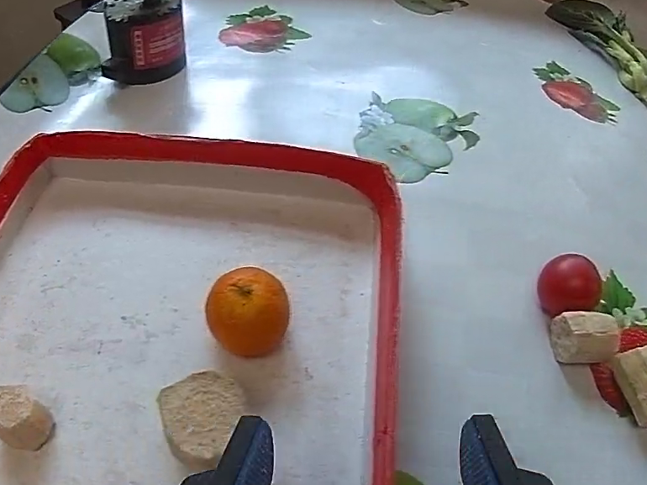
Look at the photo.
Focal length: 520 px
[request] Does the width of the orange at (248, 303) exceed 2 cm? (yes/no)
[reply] yes
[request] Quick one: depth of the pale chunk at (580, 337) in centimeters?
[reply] 21.8
